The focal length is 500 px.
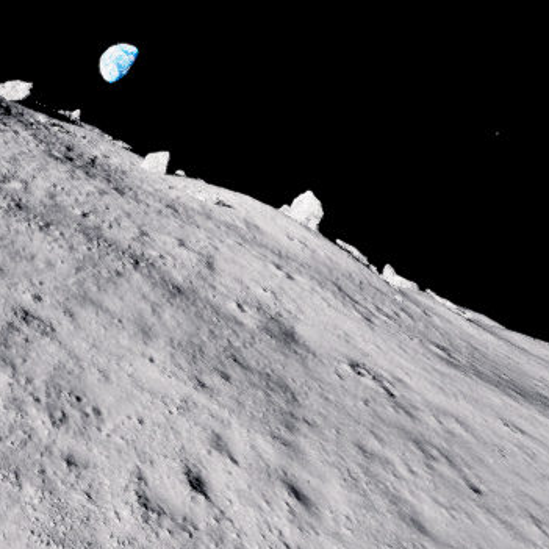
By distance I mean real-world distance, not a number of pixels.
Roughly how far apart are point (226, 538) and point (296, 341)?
9.86 meters

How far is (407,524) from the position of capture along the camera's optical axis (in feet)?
33.7

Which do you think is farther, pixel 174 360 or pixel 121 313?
pixel 121 313

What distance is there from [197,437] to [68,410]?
2414 millimetres

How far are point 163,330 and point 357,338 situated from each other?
32.5ft

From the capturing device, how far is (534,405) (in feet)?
76.5

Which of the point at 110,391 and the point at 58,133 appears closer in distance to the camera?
the point at 110,391

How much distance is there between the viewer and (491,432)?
17112 millimetres

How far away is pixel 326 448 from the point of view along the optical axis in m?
11.7

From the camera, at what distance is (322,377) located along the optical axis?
50.9ft

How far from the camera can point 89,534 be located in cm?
704

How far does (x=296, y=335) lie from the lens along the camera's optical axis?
60.1 feet

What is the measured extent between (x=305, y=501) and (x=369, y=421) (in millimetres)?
4746

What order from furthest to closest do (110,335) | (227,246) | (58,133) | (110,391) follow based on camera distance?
(58,133) → (227,246) → (110,335) → (110,391)

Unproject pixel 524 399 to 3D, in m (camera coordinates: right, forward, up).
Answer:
(11.24, 23.79, -5.40)

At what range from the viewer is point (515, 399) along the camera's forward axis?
22.9 metres

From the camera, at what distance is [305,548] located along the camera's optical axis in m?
8.53

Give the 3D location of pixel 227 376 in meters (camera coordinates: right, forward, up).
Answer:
(-1.16, 12.99, -2.41)

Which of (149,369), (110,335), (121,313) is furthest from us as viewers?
(121,313)

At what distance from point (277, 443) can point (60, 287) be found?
23.7ft

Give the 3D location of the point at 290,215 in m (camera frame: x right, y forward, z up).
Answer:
(1.44, 45.22, 5.59)

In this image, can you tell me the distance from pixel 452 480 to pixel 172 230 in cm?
1768

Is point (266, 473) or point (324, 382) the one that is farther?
point (324, 382)
